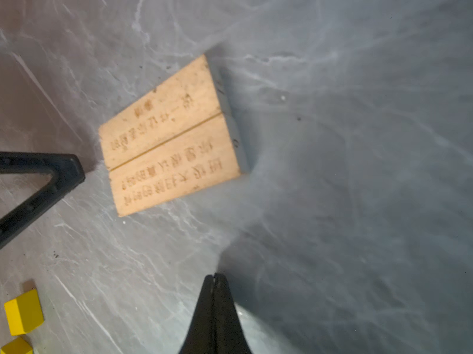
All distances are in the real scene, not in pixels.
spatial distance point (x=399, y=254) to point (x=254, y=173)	2in
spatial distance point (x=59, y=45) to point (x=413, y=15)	8in
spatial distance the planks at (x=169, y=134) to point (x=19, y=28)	8in
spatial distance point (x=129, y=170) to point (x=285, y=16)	4in
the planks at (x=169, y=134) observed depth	3in
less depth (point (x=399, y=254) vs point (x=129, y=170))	point (x=399, y=254)
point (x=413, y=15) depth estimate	3in
